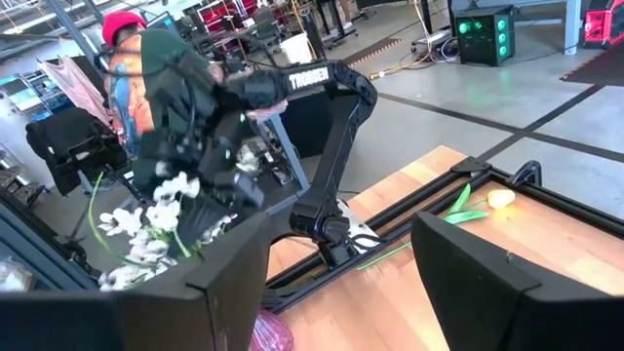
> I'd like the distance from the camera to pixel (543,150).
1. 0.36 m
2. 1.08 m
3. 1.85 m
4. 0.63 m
3.
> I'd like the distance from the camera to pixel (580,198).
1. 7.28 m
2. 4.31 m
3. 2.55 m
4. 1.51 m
4.
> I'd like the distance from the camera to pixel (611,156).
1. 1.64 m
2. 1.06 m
1.
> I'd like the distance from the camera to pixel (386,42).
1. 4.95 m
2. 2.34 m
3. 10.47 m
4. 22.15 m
1.
